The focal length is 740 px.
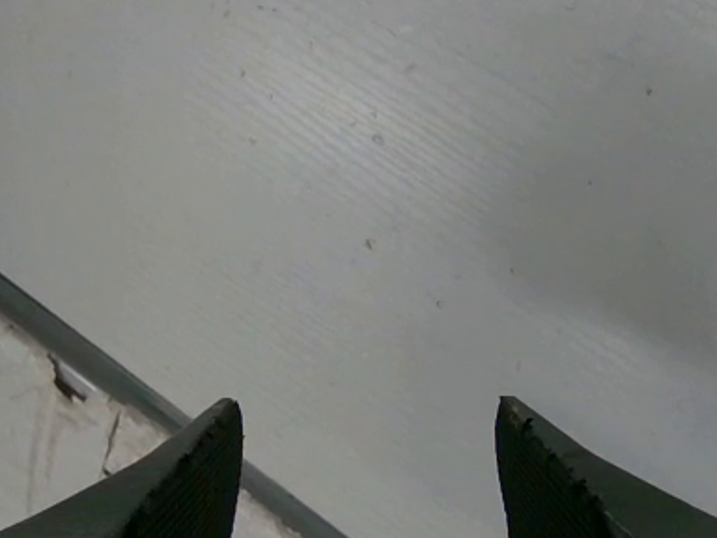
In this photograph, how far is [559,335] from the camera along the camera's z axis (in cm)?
23.1

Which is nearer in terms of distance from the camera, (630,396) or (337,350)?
(630,396)

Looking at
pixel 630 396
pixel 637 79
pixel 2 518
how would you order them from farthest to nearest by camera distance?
pixel 2 518
pixel 630 396
pixel 637 79

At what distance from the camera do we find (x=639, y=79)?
20.4cm

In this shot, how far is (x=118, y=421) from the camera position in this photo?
1.070 ft

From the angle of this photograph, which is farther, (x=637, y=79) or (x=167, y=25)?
(x=167, y=25)

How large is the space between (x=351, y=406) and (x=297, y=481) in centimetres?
4.6

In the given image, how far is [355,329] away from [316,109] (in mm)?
78

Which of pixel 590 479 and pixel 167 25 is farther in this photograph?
pixel 167 25

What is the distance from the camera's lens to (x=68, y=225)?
32.2cm

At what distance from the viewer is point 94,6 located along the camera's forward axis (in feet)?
0.940

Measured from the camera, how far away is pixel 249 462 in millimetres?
305

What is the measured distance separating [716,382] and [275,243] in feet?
0.509

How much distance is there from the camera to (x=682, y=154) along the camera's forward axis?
203 millimetres

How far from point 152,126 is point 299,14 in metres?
0.078

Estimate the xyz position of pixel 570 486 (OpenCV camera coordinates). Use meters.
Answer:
(0.029, 0.030, 0.097)

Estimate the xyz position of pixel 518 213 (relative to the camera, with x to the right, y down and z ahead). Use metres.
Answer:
(0.050, -0.017, 0.229)

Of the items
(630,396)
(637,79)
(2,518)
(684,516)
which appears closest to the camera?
(684,516)

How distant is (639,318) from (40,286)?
10.24 inches

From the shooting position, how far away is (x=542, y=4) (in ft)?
0.696

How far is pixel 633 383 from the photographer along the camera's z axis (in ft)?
0.733

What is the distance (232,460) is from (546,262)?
0.128m

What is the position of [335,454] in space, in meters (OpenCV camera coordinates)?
(-0.009, 0.073, 0.284)
